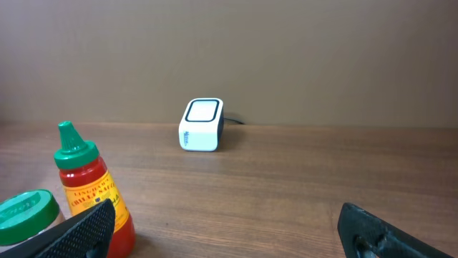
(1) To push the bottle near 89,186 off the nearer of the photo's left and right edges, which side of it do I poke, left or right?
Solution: Right
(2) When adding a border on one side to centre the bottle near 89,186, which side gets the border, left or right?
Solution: Left
